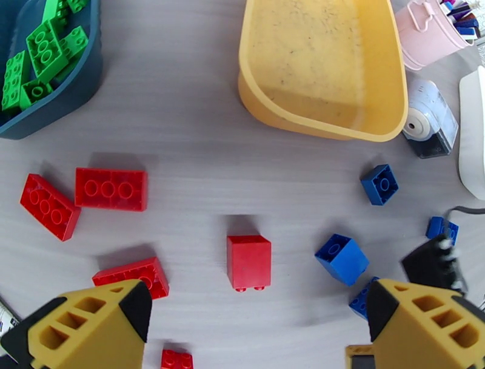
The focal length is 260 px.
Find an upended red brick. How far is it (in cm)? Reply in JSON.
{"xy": [249, 260], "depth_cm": 19.4}
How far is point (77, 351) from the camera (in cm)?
4.2
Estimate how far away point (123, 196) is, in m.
0.181
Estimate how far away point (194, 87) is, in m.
0.218
